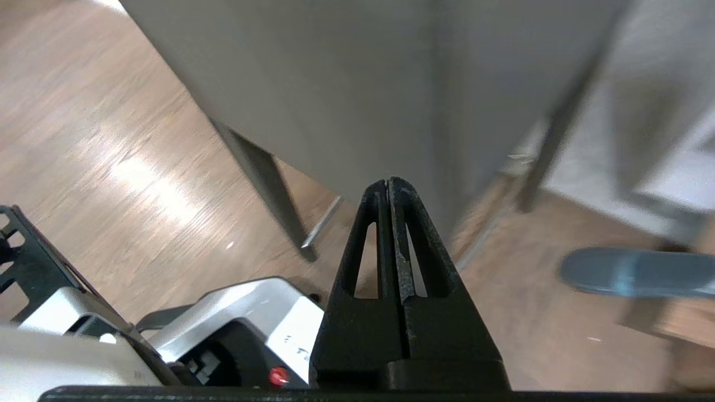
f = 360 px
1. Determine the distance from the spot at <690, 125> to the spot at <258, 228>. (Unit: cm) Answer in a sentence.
The vector from the spot at <690, 125> to the spot at <258, 228> has a length of 96.7 cm.
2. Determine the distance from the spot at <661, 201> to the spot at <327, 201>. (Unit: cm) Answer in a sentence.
The vector from the spot at <661, 201> to the spot at <327, 201> has a length of 82.3 cm.
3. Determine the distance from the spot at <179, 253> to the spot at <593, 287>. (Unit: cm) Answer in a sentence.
The vector from the spot at <179, 253> to the spot at <593, 287> has a length of 102.3 cm.
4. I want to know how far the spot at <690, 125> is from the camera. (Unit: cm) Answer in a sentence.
From the viewpoint of this photo, the spot at <690, 125> is 62.6 cm away.
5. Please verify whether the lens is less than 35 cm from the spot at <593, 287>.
nope
